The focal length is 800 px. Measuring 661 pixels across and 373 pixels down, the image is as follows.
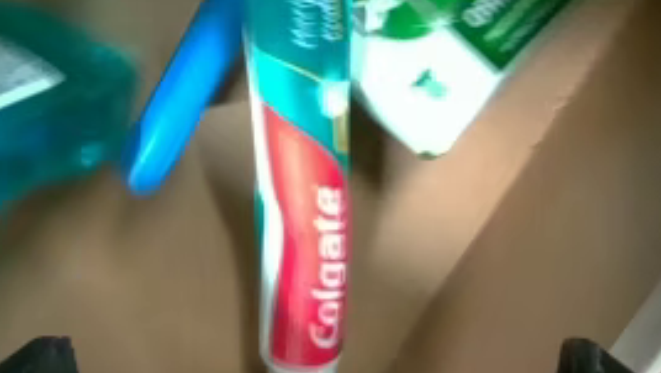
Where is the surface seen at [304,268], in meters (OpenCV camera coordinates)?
(-0.006, 0.017, 0.179)

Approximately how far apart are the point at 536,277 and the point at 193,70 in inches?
3.37

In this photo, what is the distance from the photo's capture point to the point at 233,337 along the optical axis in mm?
230

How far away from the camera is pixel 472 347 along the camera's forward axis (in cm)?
18.2

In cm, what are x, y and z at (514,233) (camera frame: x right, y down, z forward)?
(4.4, 1.1, 19.7)

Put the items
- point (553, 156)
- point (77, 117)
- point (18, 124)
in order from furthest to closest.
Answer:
point (553, 156), point (77, 117), point (18, 124)

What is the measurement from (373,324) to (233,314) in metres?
0.039

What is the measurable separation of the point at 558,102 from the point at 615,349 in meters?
0.095

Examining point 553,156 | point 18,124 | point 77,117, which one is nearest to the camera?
point 18,124

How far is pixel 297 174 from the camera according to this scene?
166 millimetres

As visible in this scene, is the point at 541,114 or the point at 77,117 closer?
the point at 77,117

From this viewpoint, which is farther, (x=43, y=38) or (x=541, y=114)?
(x=541, y=114)

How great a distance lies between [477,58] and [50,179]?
0.314 feet

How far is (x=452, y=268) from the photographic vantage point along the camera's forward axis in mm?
220

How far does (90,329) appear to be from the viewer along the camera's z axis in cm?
21.4

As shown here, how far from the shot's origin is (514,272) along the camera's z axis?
181 mm

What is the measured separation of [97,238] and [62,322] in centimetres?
2.6

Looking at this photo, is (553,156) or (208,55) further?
(553,156)

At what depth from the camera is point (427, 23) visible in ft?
0.574

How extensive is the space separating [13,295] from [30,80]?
6.8 cm

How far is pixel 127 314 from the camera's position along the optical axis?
22.8 cm

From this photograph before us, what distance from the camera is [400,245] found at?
0.220m

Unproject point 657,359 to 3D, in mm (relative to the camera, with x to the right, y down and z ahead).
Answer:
(45, 24, 114)
